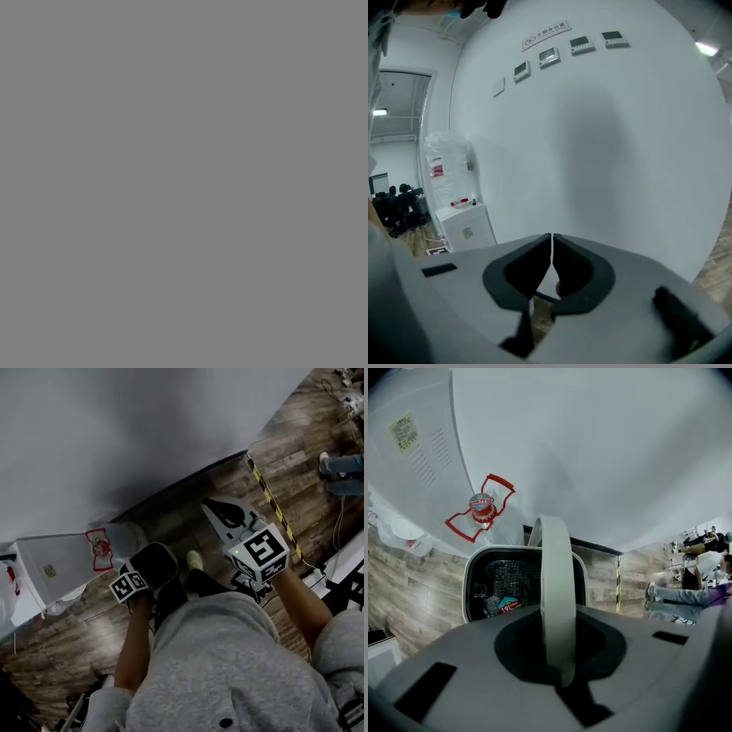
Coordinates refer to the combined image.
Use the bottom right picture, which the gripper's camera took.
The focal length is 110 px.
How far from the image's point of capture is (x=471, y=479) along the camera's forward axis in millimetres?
355

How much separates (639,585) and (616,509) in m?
1.168

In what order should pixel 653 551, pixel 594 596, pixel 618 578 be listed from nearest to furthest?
pixel 594 596, pixel 618 578, pixel 653 551

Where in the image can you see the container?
(514, 582)

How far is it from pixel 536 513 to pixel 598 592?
806 mm

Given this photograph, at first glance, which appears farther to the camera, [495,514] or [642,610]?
[642,610]

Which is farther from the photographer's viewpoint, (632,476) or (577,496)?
(577,496)

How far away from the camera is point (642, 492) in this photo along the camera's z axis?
303 millimetres

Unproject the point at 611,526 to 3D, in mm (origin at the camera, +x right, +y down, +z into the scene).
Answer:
(365, -138, 575)

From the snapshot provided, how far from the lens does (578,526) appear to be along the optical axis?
637mm

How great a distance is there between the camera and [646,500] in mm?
331

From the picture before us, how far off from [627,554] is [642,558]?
37.6cm

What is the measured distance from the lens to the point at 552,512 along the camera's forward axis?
540 mm

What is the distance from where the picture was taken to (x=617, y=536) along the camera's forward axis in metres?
0.664

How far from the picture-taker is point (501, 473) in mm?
338

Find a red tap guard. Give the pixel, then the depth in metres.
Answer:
(482, 506), 0.246 metres

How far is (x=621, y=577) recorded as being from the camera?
96.7 centimetres

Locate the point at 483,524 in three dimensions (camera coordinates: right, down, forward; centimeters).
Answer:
(-20.0, -7.5, 29.1)

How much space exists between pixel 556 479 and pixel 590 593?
2.762 feet
